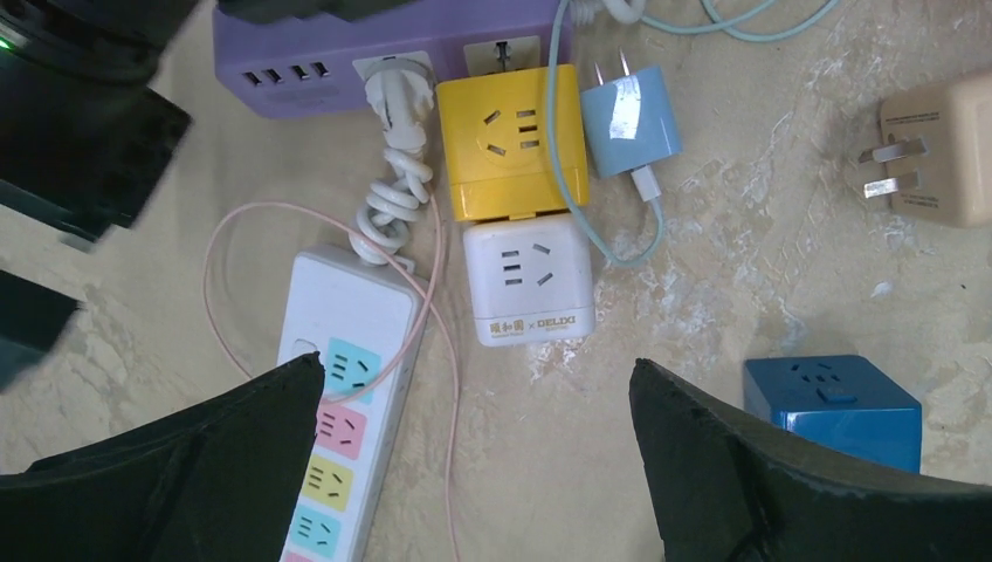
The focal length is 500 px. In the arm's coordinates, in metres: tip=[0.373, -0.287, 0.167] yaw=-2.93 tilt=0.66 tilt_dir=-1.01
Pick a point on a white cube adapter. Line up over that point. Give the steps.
White cube adapter: pixel (527, 282)
Spot straight below the gripper: (531, 299)
Error right in the image ≈ -0.002 m
Error up in the image ≈ 0.008 m
Image right, in the arm's axes = (cos(yaw), sin(yaw)) = (cos(-2.93), sin(-2.93)) = (-0.978, -0.210)
Image up, in the arm's axes = (-sin(yaw), cos(yaw)) = (0.210, -0.978)
Move = error right * image right + error up * image up = -0.002 * (-0.978, -0.210) + 0.008 * (0.210, -0.978) = (0.004, -0.007) m
Target = tip + move = (0.373, -0.287) + (0.004, -0.007) = (0.377, -0.294) m
Length of the move = sqrt(0.004^2 + (-0.007)^2) = 0.008 m
Lined up to begin with (within 0.02 m)? 0.008 < 0.02, so yes
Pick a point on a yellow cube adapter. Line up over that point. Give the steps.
Yellow cube adapter: pixel (509, 141)
Spot straight below the gripper: (531, 299)
Error right in the image ≈ -0.010 m
Error up in the image ≈ 0.069 m
Image right, in the arm's axes = (cos(yaw), sin(yaw)) = (cos(-2.93), sin(-2.93)) = (-0.978, -0.210)
Image up, in the arm's axes = (-sin(yaw), cos(yaw)) = (0.210, -0.978)
Move = error right * image right + error up * image up = -0.010 * (-0.978, -0.210) + 0.069 * (0.210, -0.978) = (0.024, -0.065) m
Target = tip + move = (0.373, -0.287) + (0.024, -0.065) = (0.397, -0.352) m
Length of the move = sqrt(0.024^2 + (-0.065)^2) = 0.069 m
Lined up to begin with (within 0.02 m)? 0.069 >= 0.02, so no
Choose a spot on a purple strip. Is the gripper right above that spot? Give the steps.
Purple strip: pixel (304, 64)
Spot straight below the gripper: (531, 299)
Error right in the image ≈ -0.099 m
Error up in the image ≈ 0.100 m
Image right, in the arm's axes = (cos(yaw), sin(yaw)) = (cos(-2.93), sin(-2.93)) = (-0.978, -0.210)
Image up, in the arm's axes = (-sin(yaw), cos(yaw)) = (0.210, -0.978)
Move = error right * image right + error up * image up = -0.099 * (-0.978, -0.210) + 0.100 * (0.210, -0.978) = (0.118, -0.077) m
Target = tip + move = (0.373, -0.287) + (0.118, -0.077) = (0.491, -0.364) m
Length of the move = sqrt(0.118^2 + (-0.077)^2) = 0.141 m
Lined up (within 0.02 m)? 0.141 >= 0.02, so no
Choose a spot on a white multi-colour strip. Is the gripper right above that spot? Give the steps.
White multi-colour strip: pixel (352, 434)
Spot straight below the gripper: (531, 299)
Error right in the image ≈ -0.116 m
Error up in the image ≈ -0.103 m
Image right, in the arm's axes = (cos(yaw), sin(yaw)) = (cos(-2.93), sin(-2.93)) = (-0.978, -0.210)
Image up, in the arm's axes = (-sin(yaw), cos(yaw)) = (0.210, -0.978)
Move = error right * image right + error up * image up = -0.116 * (-0.978, -0.210) + (-0.103) * (0.210, -0.978) = (0.092, 0.125) m
Target = tip + move = (0.373, -0.287) + (0.092, 0.125) = (0.465, -0.162) m
Length of the move = sqrt(0.092^2 + 0.125^2) = 0.155 m
Lined up (within 0.02 m)? 0.155 >= 0.02, so no
